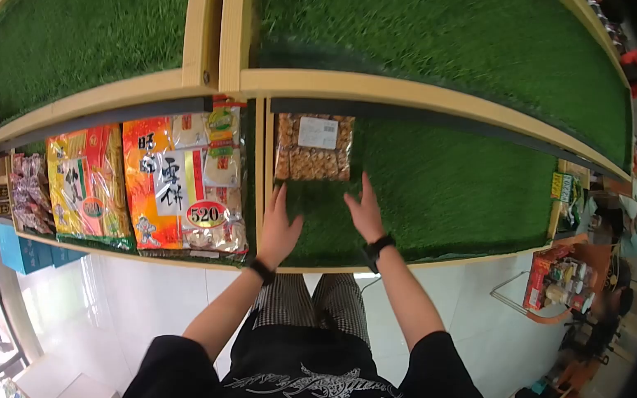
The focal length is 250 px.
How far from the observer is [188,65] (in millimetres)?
148

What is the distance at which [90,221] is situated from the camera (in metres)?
0.517

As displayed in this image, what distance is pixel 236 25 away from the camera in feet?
0.476

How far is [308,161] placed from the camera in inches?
21.51

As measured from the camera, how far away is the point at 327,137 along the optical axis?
0.529 metres

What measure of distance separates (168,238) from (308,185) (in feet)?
1.222

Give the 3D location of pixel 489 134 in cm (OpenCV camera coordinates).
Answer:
(54.0, -19.5, 63.6)

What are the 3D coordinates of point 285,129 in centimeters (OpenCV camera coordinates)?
(-6.9, -14.9, 52.0)

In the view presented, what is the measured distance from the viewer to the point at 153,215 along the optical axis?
51.7cm

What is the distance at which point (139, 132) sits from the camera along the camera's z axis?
0.479 m

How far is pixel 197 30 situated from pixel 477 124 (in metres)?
0.752

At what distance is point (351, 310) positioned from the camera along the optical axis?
715mm

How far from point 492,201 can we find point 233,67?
33.11 inches

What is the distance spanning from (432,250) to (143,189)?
802mm

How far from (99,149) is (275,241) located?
0.554 meters

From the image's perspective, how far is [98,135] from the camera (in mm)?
476

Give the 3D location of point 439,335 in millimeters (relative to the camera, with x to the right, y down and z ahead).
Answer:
(190, 202, 310)

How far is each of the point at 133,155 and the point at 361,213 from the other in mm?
551
